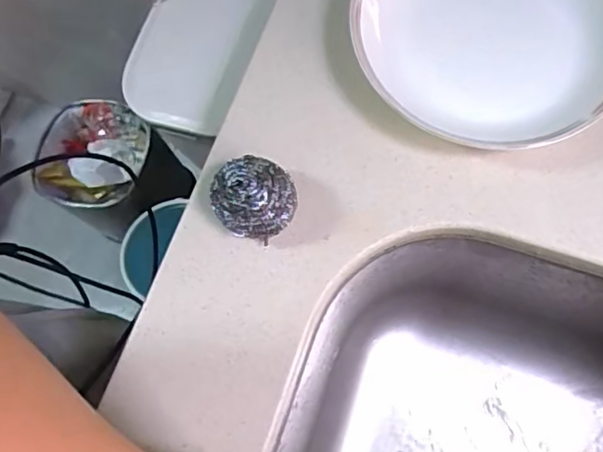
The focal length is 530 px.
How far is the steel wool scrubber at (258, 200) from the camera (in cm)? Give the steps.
Endpoints: (263, 157), (263, 245)
Real size ~ 5.9 cm
Size in the image = 245 - 157 = 88 px
Depth = focal length * real size / size in the image = 530 * 5.9 / 88 = 35.5 cm
